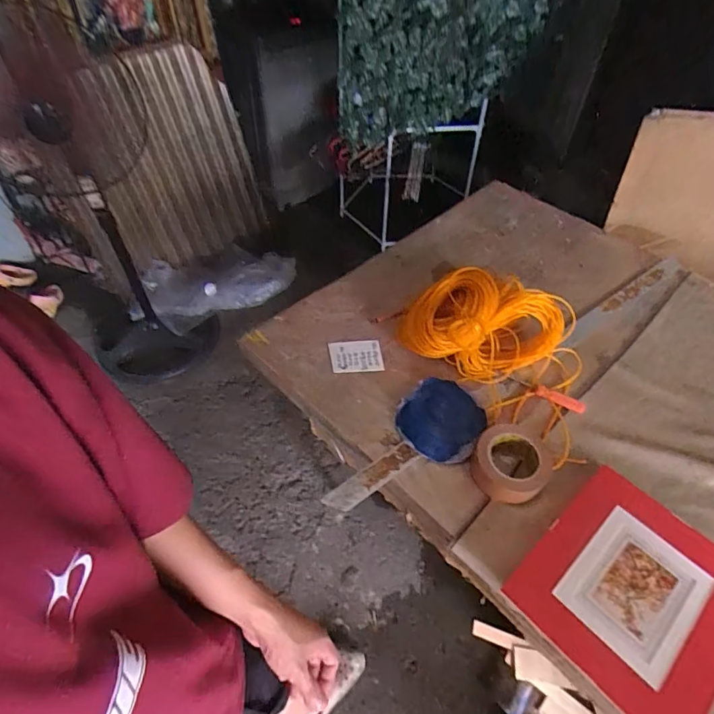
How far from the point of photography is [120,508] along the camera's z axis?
0.313 meters

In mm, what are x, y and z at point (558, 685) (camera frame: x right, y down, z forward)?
(503, 821, 1143)

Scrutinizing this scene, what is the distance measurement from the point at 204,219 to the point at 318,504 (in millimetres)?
1500

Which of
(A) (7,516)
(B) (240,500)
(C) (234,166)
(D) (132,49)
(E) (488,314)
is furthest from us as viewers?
(C) (234,166)

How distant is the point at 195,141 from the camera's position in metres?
2.008

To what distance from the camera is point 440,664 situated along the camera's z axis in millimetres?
1207

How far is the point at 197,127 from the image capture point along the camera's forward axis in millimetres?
2000

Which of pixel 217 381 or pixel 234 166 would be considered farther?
pixel 234 166

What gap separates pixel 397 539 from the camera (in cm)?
140.1

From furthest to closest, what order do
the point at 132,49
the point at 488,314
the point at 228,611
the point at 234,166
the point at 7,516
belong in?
the point at 234,166 > the point at 132,49 > the point at 488,314 > the point at 228,611 > the point at 7,516

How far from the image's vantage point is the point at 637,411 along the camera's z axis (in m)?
0.827

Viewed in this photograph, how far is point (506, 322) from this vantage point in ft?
2.861

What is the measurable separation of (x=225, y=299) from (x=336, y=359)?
1.234m

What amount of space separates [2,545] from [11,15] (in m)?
2.060

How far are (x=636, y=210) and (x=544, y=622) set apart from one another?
1155mm

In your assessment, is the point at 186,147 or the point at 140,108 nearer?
the point at 140,108

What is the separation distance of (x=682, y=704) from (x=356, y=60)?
5.045ft

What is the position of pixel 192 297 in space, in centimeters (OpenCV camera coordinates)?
(-72.7, -26.3, 201.9)

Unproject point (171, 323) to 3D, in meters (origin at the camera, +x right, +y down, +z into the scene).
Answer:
(-0.773, -0.139, 1.905)

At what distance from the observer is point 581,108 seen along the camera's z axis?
6.583ft

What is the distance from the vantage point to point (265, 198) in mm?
2591

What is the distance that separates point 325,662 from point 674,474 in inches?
24.08

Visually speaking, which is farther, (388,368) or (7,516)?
(388,368)
